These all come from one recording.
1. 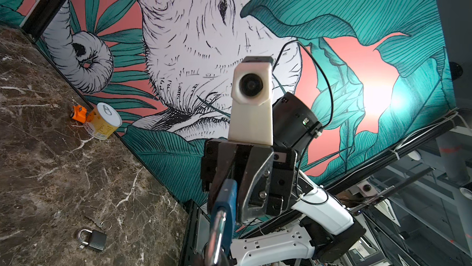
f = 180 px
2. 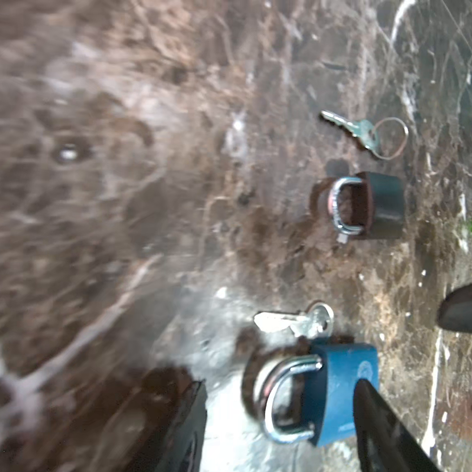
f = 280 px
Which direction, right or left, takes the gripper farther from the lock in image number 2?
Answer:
left
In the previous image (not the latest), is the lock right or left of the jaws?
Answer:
left
